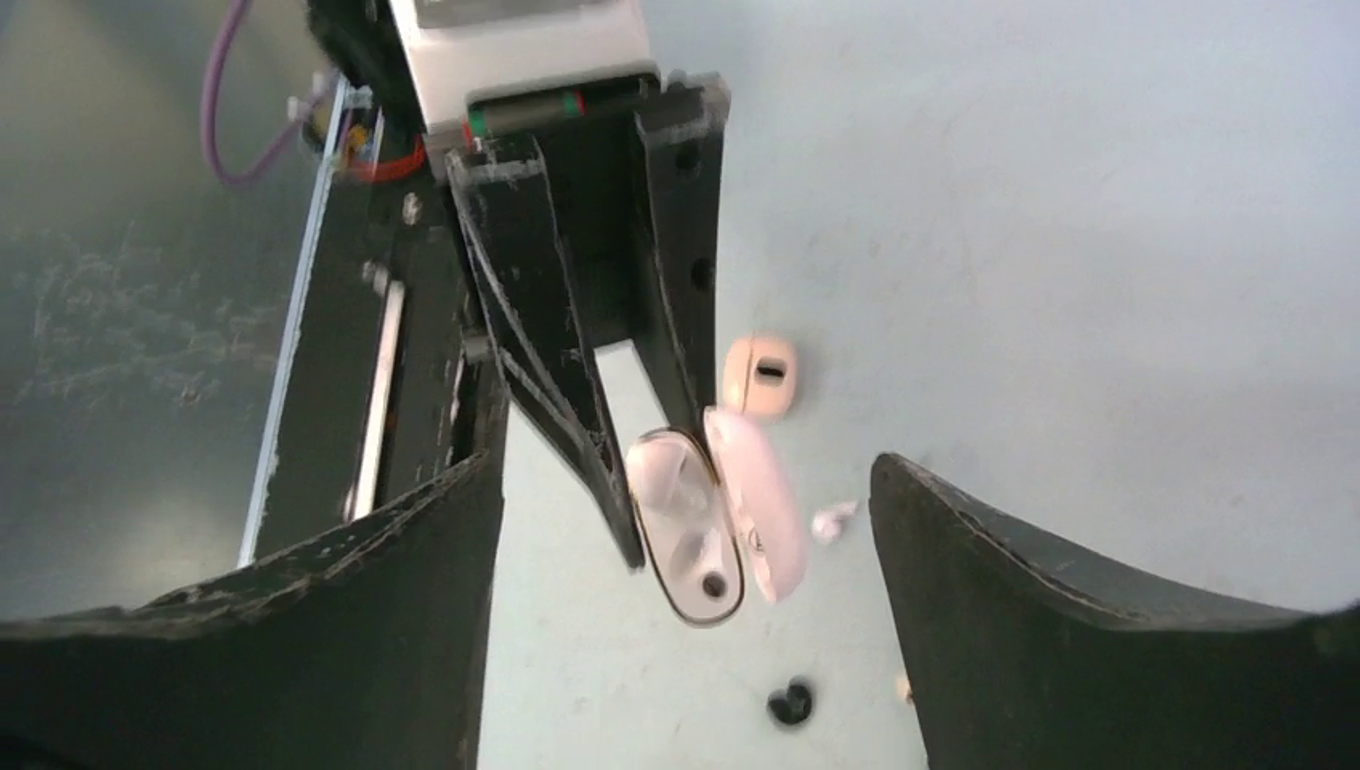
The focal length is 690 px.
Does the black earbud have to move farther from or closer to the camera to get to the charging case at (716, 504)?
(1) farther (2) closer
-> 2
Would the charging case at (716, 504) be narrow enough to fit between fingers spread 9cm apart?
(1) Yes (2) No
-> 1
With the charging case at (716, 504) as the fixed target, is the black earbud moved down or up in the image?
(1) up (2) down
-> 1
